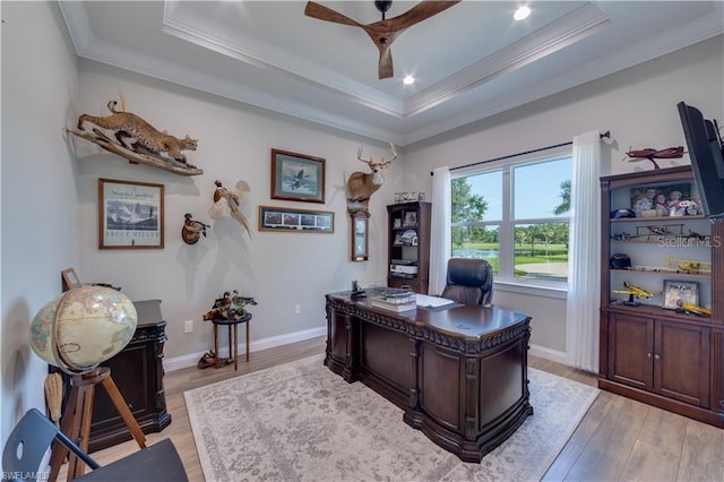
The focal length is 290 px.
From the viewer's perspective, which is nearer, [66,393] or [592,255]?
[66,393]

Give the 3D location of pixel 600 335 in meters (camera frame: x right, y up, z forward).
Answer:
(2.17, -0.86, 2.66)

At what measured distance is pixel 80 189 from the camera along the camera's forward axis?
258 centimetres

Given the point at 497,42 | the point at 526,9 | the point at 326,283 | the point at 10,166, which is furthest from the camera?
the point at 326,283

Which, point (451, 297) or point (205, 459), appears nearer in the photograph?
point (205, 459)

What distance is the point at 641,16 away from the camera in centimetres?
236

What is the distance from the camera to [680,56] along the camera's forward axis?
2518 millimetres

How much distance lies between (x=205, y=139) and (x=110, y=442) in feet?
9.00

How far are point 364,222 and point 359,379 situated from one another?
7.97 ft

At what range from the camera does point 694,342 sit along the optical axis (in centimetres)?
220

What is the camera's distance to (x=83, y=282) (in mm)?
2621

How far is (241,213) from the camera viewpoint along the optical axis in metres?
3.39

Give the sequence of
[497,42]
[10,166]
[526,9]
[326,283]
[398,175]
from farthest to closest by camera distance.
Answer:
[398,175]
[326,283]
[497,42]
[526,9]
[10,166]

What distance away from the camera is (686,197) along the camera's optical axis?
7.98 ft

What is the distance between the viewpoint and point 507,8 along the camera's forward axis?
2.49m

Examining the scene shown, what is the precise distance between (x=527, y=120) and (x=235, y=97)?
135 inches

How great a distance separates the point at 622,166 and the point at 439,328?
253 centimetres

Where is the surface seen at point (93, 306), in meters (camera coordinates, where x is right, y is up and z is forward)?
(-1.20, -0.29, 1.31)

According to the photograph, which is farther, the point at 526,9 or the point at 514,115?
the point at 514,115

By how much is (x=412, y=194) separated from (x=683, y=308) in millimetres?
3128

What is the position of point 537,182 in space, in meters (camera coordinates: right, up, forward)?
(2.10, 0.70, 3.50)

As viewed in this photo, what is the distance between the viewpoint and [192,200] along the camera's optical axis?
10.2 feet

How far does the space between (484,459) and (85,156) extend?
3.90 metres
